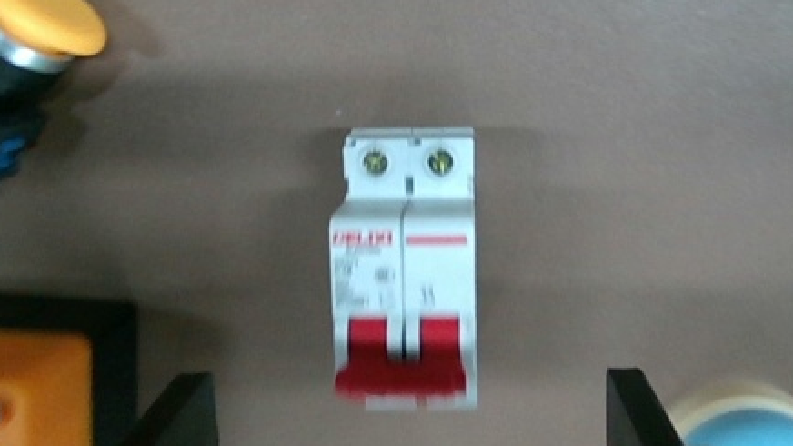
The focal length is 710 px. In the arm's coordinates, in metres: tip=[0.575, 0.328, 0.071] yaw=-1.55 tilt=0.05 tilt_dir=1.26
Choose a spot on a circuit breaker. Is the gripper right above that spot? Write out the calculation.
Circuit breaker: pixel (402, 235)
Where the gripper would land: (412, 378)
Gap right in the image ≈ -0.002 m
Gap up in the image ≈ 0.033 m
Image right, in the arm's axes = (cos(yaw), sin(yaw)) = (cos(-1.55), sin(-1.55)) = (0.021, -1.000)
Image up, in the arm's axes = (-sin(yaw), cos(yaw)) = (1.000, 0.021)
Move = gap right × image right + gap up × image up = -0.002 × (0.021, -1.000) + 0.033 × (1.000, 0.021) = (0.033, 0.003) m
New position = tip + move = (0.575, 0.328) + (0.033, 0.003) = (0.608, 0.331) m
Length of the move = √(0.033² + 0.003²) = 0.033 m
Lined up (within 0.02 m)? 0.033 ≥ 0.02, so no
